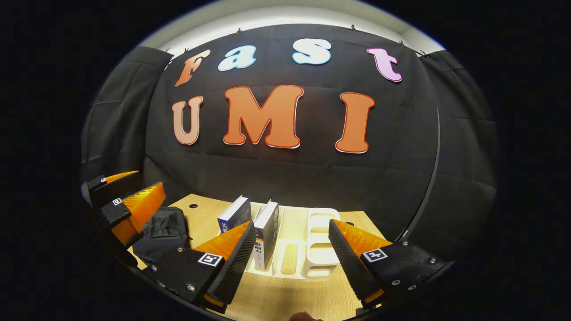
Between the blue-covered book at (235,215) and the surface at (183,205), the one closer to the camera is the blue-covered book at (235,215).
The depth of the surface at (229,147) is 61.2 cm.
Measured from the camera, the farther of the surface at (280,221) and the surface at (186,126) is the surface at (186,126).
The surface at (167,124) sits 63.3 cm from the camera.
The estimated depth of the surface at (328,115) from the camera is 50.5 cm.
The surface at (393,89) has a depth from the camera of 42.4 cm.
